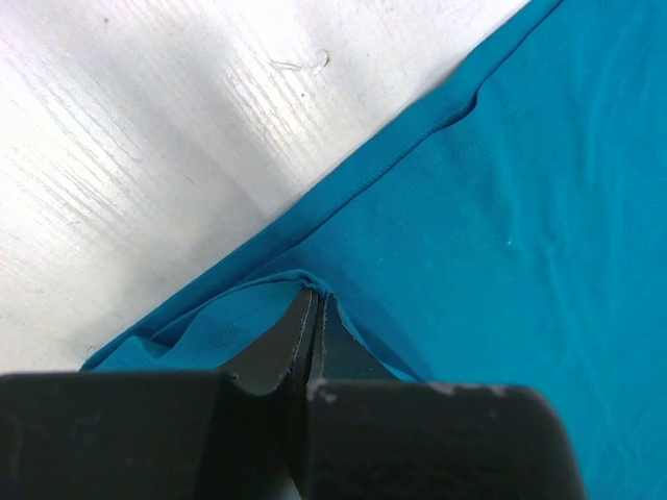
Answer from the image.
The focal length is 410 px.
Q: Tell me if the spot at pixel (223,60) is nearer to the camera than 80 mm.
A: no
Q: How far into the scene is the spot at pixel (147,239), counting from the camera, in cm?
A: That's 16.2 cm.
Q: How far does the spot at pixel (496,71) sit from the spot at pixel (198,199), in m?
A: It comes to 0.135 m.
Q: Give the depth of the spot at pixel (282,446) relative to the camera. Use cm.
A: It's roughly 6.0 cm from the lens.
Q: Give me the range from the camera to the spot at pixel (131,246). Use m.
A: It's roughly 0.162 m from the lens.
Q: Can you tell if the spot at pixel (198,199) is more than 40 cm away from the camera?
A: no
